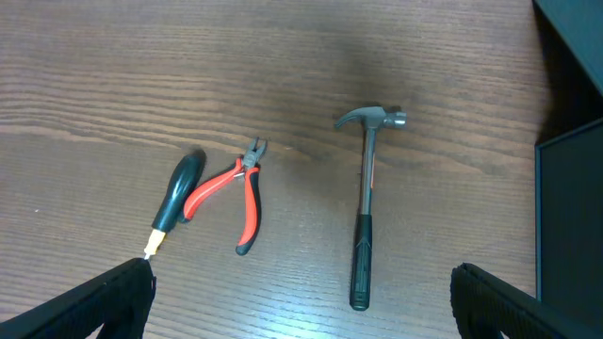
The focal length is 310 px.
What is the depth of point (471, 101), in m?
0.297
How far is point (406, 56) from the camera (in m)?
0.311
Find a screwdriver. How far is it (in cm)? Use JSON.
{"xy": [189, 169], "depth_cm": 28.9}
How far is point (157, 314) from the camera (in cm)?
28.2
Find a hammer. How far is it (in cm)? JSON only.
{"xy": [375, 119], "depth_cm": 29.0}
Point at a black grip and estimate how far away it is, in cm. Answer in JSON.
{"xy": [363, 238], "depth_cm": 27.1}
